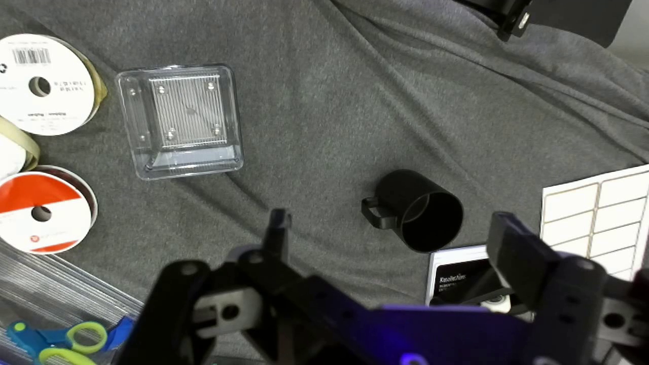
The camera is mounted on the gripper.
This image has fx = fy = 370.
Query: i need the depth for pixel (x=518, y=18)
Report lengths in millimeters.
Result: 461 mm
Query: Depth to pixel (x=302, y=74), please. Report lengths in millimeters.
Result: 457 mm
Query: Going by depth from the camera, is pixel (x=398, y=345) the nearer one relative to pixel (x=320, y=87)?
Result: Yes
